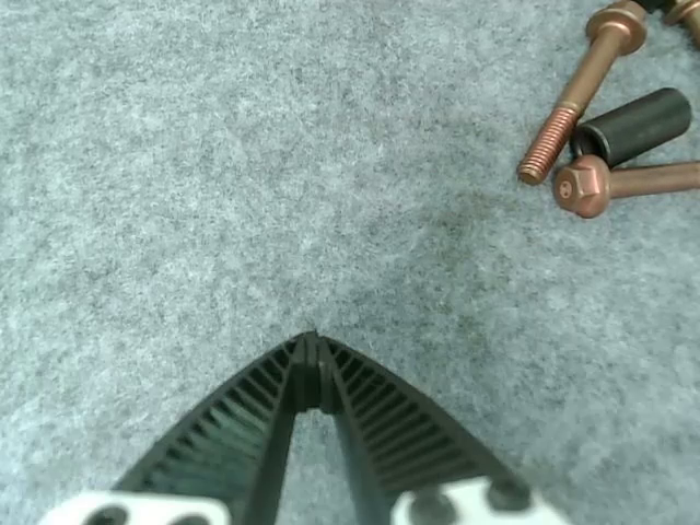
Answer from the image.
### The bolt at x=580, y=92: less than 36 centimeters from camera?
yes

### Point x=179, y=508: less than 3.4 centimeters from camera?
no

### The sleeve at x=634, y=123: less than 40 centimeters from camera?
yes

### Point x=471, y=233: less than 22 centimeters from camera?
yes

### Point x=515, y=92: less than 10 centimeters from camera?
no

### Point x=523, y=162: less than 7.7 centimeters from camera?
no

